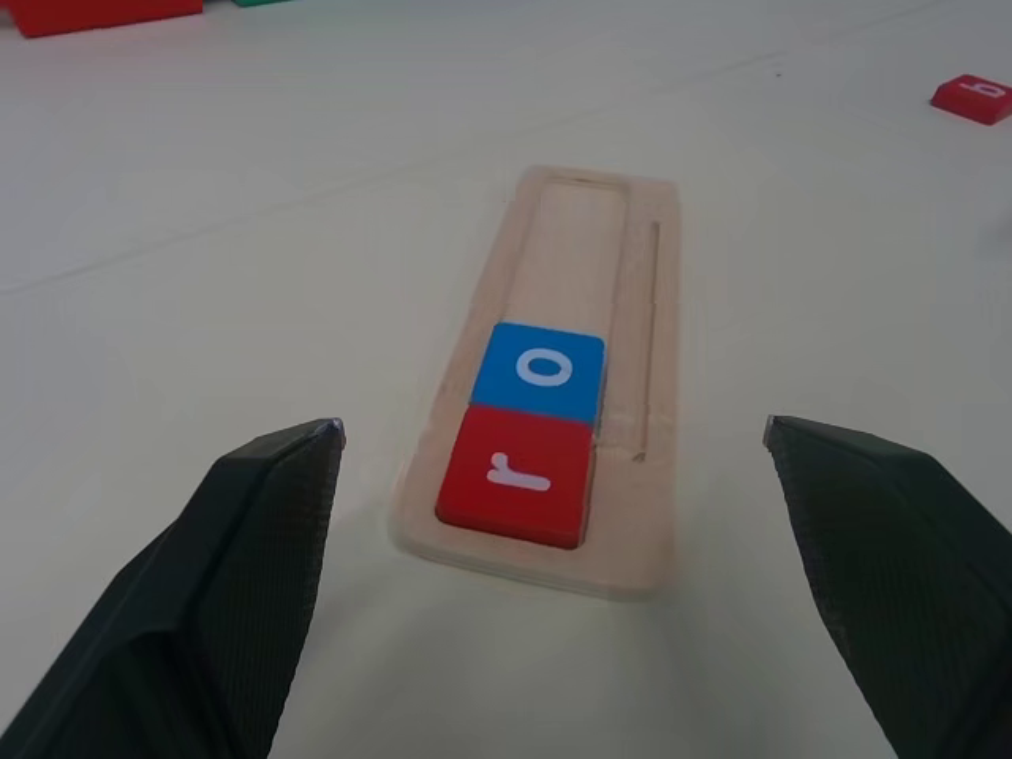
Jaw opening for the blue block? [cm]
Approximately 3.1 cm
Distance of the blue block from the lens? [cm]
Approximately 16.2 cm
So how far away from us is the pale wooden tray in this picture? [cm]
Approximately 21.2 cm
